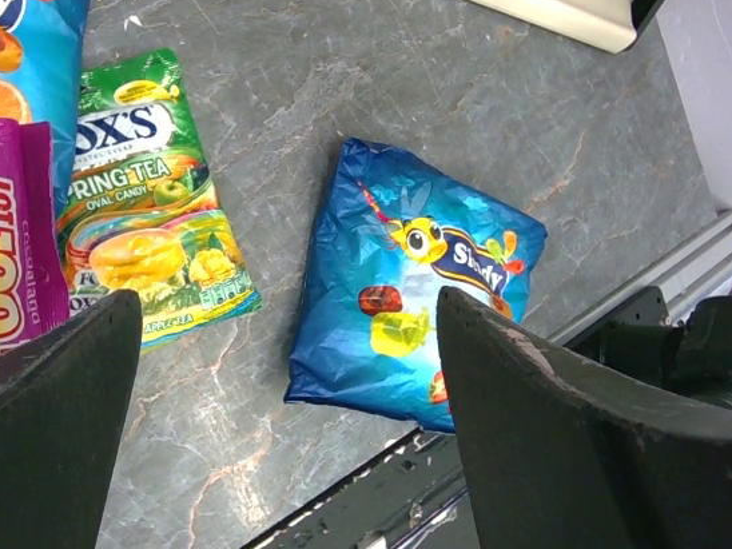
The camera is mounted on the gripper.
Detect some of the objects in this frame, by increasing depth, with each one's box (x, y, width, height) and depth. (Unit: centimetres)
green candy bag: [57, 49, 205, 298]; 32.2 cm
blue candy bag: [286, 139, 260, 294]; 39.4 cm

